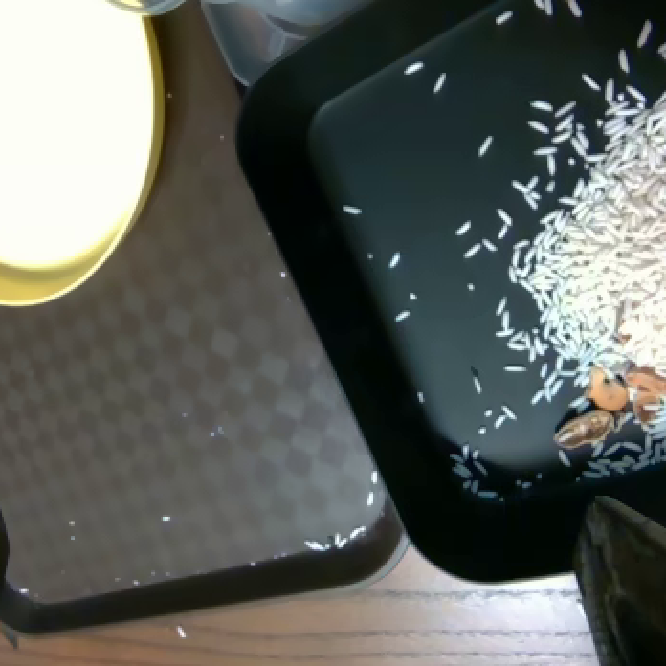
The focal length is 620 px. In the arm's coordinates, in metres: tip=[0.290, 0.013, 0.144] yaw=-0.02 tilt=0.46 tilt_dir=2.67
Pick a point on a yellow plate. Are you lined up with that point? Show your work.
Yellow plate: pixel (6, 69)
Spot straight below the gripper: (452, 329)
Error right in the picture ~ -0.212 m
Error up in the picture ~ 0.103 m
Picture right, in the arm's axes = (cos(yaw), sin(yaw)) = (cos(-0.02), sin(-0.02)) = (1.000, -0.020)
Picture up, in the arm's axes = (-sin(yaw), cos(yaw)) = (0.020, 1.000)
Move = error right * picture right + error up * picture up = -0.212 * (1.000, -0.020) + 0.103 * (0.020, 1.000) = (-0.210, 0.107) m
Goal = tip + move = (0.290, 0.013) + (-0.210, 0.107) = (0.080, 0.120) m
Length of the move = sqrt((-0.210)**2 + 0.107**2) = 0.236 m
Lined up (within 0.02 m)? 0.236 >= 0.02, so no
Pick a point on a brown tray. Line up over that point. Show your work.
Brown tray: pixel (129, 404)
Spot straight below the gripper: (452, 329)
Error right in the picture ~ -0.153 m
Error up in the picture ~ -0.056 m
Picture right, in the arm's axes = (cos(yaw), sin(yaw)) = (cos(-0.02), sin(-0.02)) = (1.000, -0.020)
Picture up, in the arm's axes = (-sin(yaw), cos(yaw)) = (0.020, 1.000)
Move = error right * picture right + error up * picture up = -0.153 * (1.000, -0.020) + (-0.056) * (0.020, 1.000) = (-0.154, -0.053) m
Goal = tip + move = (0.290, 0.013) + (-0.154, -0.053) = (0.136, -0.040) m
Length of the move = sqrt((-0.154)**2 + (-0.053)**2) = 0.163 m
Lined up before moving (within 0.02 m)? 0.163 >= 0.02, so no
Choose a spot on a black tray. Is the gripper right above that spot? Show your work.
Black tray: pixel (358, 140)
Spot straight below the gripper: (452, 329)
Error right in the picture ~ -0.038 m
Error up in the picture ~ 0.068 m
Picture right, in the arm's axes = (cos(yaw), sin(yaw)) = (cos(-0.02), sin(-0.02)) = (1.000, -0.020)
Picture up, in the arm's axes = (-sin(yaw), cos(yaw)) = (0.020, 1.000)
Move = error right * picture right + error up * picture up = -0.038 * (1.000, -0.020) + 0.068 * (0.020, 1.000) = (-0.037, 0.069) m
Goal = tip + move = (0.290, 0.013) + (-0.037, 0.069) = (0.253, 0.082) m
Length of the move = sqrt((-0.037)**2 + 0.069**2) = 0.078 m
Lined up (within 0.02 m)? 0.078 >= 0.02, so no
